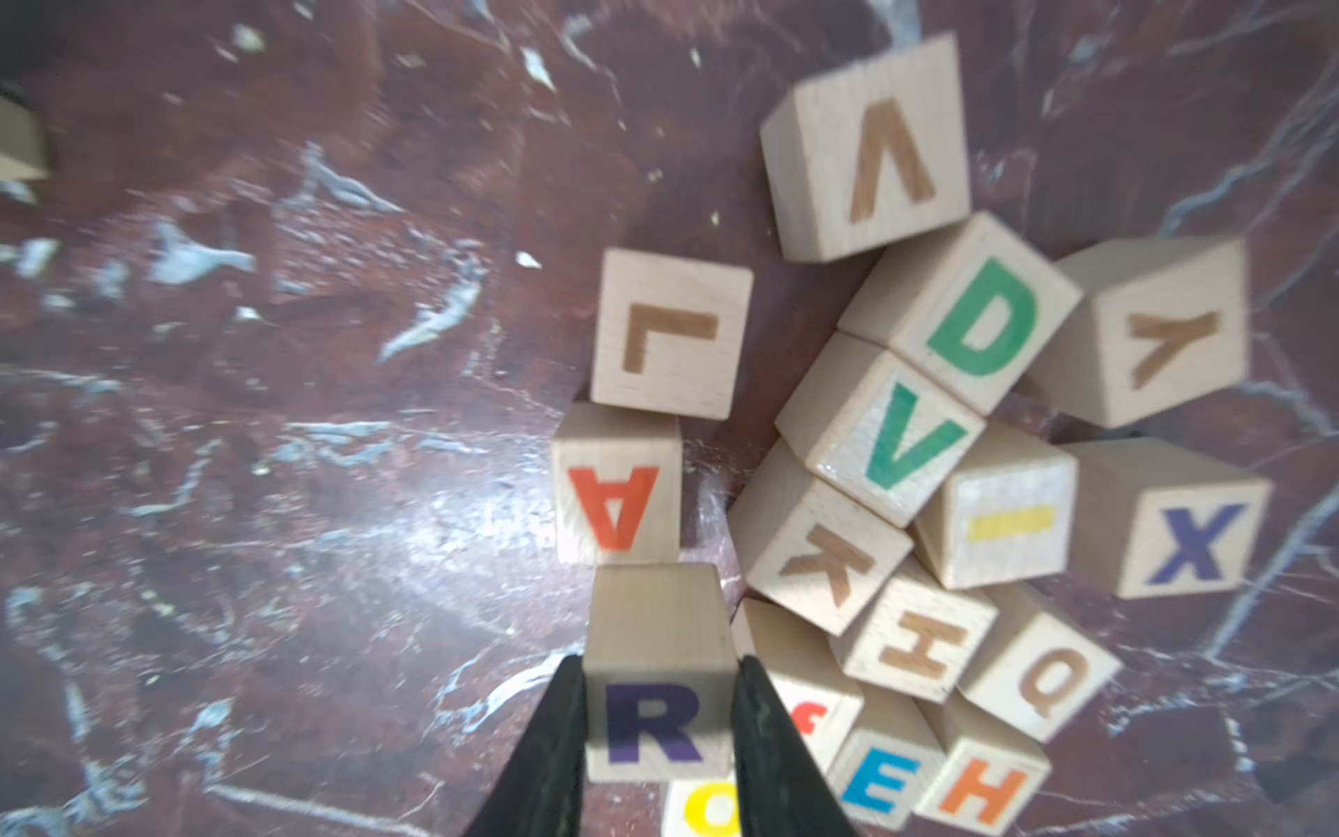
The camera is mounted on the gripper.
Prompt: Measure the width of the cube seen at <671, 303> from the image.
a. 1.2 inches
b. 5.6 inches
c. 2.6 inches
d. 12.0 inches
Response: a

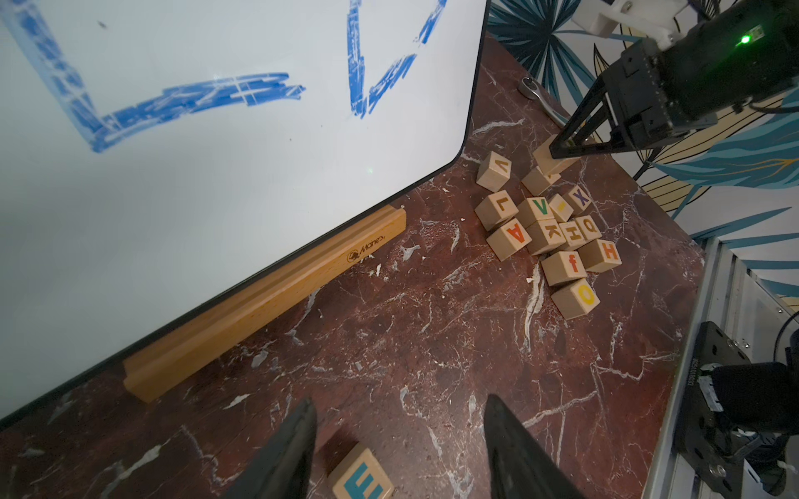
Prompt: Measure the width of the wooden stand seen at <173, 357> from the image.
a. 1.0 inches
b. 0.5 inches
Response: a

